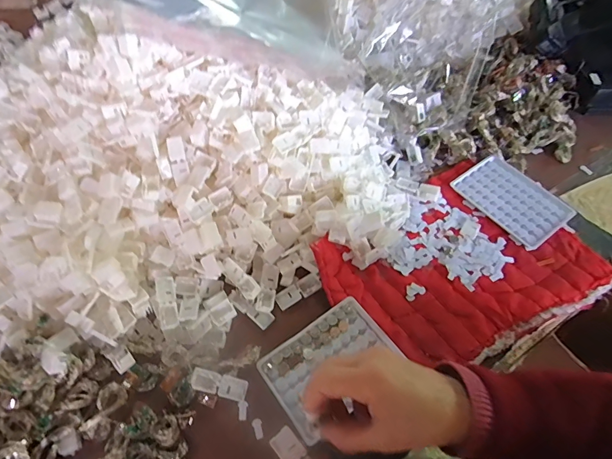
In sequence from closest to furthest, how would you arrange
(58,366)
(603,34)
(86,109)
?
(58,366), (86,109), (603,34)

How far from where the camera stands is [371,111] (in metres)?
0.55

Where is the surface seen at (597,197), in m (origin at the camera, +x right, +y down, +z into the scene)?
(0.394, -0.043, 0.563)

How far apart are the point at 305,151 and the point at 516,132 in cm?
34.1

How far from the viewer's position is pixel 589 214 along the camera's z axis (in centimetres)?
54.4

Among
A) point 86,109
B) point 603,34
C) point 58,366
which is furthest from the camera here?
point 603,34

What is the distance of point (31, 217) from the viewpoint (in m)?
0.40

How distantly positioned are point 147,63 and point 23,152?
172mm

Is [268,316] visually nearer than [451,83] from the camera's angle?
Yes

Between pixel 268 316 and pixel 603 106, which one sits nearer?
pixel 268 316

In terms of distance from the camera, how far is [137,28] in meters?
0.43

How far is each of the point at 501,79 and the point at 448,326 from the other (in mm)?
416

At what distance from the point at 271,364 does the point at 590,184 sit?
0.50 metres

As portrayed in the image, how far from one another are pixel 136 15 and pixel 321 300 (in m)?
0.39

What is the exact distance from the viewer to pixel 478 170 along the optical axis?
22.15 inches

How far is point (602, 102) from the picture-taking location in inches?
25.06

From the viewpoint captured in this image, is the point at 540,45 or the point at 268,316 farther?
the point at 540,45

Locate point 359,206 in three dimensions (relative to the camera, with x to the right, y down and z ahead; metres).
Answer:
(0.063, -0.028, 0.479)

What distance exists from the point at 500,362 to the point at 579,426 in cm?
12.9

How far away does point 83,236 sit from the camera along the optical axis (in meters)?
0.40

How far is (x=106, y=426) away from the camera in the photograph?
372 millimetres

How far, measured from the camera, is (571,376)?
0.32m

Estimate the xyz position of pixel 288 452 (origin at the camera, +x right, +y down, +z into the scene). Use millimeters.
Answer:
(-15, 180, 321)
